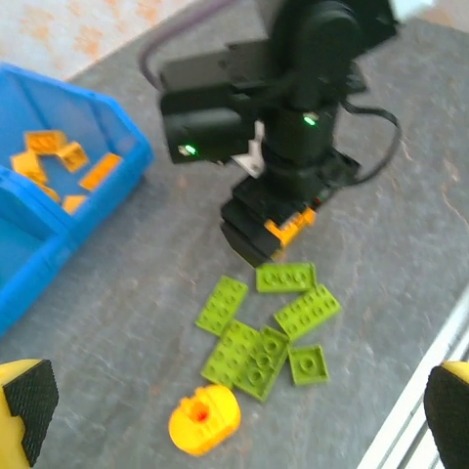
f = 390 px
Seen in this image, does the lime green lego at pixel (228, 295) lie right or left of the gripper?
left
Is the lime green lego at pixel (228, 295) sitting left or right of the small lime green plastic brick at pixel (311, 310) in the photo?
left
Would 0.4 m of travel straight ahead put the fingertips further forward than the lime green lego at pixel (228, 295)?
yes
